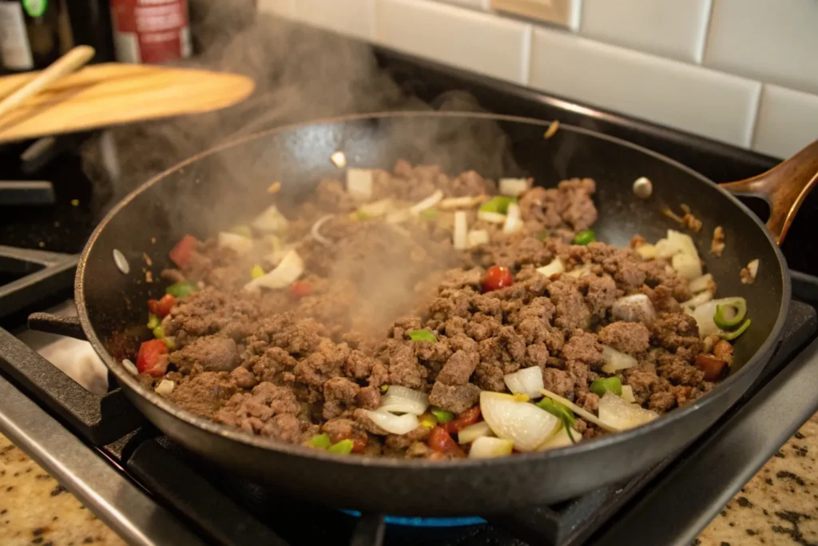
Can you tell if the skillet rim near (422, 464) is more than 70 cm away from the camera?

nope

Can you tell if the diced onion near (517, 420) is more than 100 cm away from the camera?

nope

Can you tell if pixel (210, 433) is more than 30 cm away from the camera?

yep

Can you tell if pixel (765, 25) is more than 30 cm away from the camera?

yep

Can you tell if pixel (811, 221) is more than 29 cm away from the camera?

yep

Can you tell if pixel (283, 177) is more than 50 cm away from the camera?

yep

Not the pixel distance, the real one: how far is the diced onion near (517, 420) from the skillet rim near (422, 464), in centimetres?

8.7 cm

